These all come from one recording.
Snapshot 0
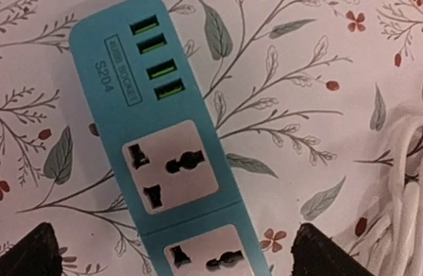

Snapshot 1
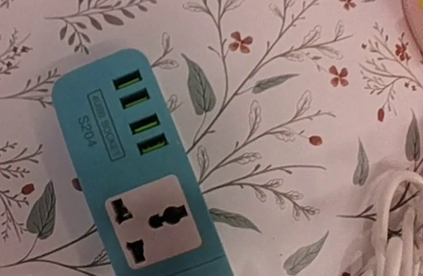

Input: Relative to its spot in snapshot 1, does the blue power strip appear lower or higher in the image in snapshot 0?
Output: Higher
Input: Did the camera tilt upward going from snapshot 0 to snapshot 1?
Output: Yes
